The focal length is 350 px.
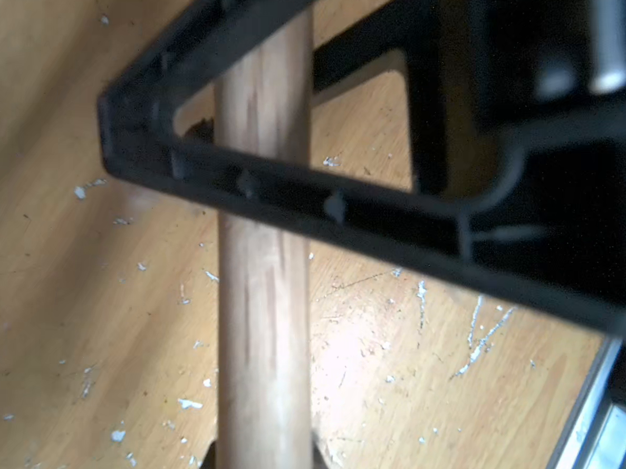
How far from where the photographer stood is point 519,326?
24.1 centimetres

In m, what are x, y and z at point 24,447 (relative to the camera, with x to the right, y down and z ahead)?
(-0.138, 0.096, 0.144)

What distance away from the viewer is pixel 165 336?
0.17 metres

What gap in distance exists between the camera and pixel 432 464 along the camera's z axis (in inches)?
8.46

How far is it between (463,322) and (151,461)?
7.47 inches

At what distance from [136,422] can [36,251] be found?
0.311ft

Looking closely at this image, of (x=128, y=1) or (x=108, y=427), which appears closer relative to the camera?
(x=108, y=427)

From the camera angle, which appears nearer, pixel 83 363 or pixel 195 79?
pixel 195 79

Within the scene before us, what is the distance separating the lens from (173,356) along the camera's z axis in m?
0.17

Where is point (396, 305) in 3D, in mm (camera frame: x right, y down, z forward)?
(46, 39, 215)

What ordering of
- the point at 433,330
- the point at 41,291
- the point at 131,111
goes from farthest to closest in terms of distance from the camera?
1. the point at 433,330
2. the point at 41,291
3. the point at 131,111

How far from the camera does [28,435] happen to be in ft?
0.48

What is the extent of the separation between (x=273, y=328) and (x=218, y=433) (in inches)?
0.89

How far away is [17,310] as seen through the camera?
148 millimetres

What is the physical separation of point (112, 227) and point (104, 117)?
0.393 feet

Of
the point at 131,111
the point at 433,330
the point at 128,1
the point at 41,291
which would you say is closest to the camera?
the point at 131,111

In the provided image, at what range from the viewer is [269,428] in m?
0.06

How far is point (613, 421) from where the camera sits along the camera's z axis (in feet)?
0.83

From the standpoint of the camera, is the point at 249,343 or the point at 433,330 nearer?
the point at 249,343

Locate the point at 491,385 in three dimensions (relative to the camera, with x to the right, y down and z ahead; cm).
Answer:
(10.4, 8.6, 23.1)

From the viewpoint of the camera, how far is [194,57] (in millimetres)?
62

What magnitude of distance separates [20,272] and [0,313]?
20 millimetres

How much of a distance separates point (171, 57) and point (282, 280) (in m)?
0.04
